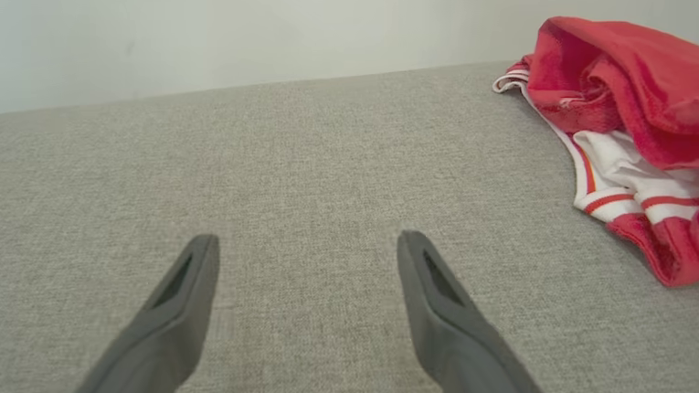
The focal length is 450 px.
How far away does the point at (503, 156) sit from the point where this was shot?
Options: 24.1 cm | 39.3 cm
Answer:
24.1 cm
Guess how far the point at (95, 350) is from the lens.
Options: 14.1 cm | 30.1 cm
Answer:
14.1 cm
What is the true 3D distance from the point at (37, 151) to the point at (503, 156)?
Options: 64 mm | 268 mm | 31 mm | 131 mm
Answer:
268 mm
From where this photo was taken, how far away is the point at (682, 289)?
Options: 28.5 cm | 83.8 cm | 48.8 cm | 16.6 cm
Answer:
16.6 cm
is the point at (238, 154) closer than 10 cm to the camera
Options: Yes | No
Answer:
No
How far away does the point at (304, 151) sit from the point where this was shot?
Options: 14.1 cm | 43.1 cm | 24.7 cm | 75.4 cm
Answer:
24.7 cm
